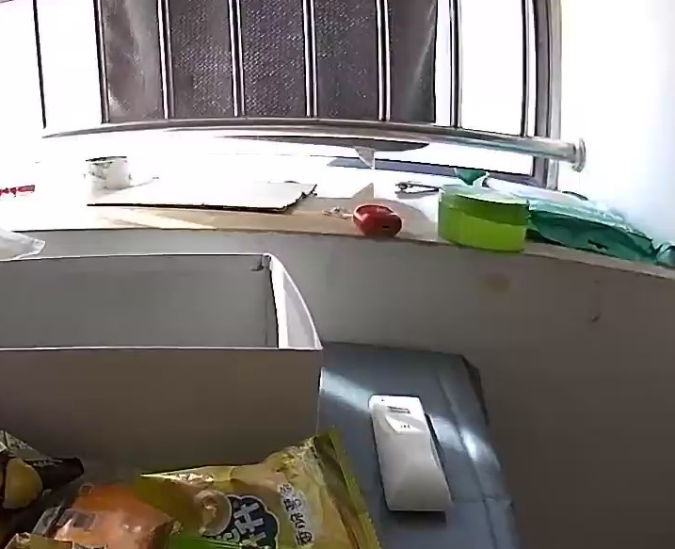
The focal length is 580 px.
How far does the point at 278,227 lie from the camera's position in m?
0.620

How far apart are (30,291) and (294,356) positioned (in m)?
0.303

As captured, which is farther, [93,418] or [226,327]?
[226,327]

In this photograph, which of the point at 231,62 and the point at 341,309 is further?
the point at 231,62

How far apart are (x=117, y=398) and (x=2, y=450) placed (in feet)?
0.246

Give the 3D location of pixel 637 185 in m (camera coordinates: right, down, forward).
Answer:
(0.453, -0.151, 0.775)

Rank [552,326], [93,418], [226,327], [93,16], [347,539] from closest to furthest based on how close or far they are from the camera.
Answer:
[347,539], [93,418], [226,327], [552,326], [93,16]

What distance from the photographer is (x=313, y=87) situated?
99.5 centimetres

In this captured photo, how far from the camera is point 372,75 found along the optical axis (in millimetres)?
986

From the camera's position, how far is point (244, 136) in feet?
3.322

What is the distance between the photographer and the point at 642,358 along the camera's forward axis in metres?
0.636

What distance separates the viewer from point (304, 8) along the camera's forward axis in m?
0.948

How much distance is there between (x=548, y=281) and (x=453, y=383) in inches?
6.54

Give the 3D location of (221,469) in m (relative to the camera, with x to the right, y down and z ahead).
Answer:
(-0.056, 0.096, 0.270)

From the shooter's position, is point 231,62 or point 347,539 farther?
point 231,62

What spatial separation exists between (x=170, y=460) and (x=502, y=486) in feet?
0.824

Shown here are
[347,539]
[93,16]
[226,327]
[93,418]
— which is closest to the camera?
[347,539]

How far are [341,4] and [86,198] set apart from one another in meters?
0.551

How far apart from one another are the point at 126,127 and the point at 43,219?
399 millimetres

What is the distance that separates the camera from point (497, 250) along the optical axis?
0.607 metres

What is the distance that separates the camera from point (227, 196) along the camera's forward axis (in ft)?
2.472

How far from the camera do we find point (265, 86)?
997 millimetres

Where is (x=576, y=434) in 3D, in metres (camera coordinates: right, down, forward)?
(0.309, 0.177, 0.666)
